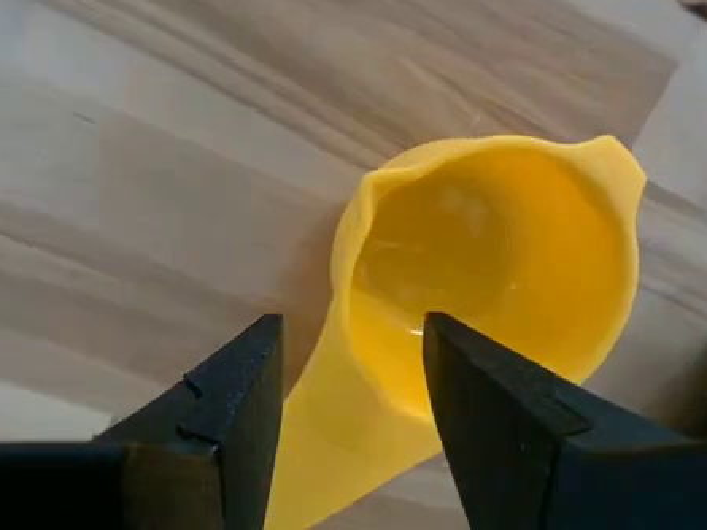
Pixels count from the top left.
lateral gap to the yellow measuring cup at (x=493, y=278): right: 0.044m
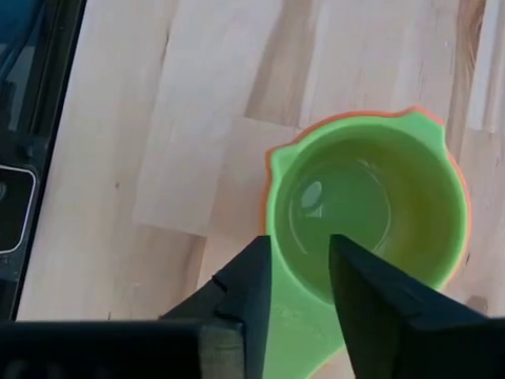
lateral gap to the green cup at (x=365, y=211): right: 0.037m
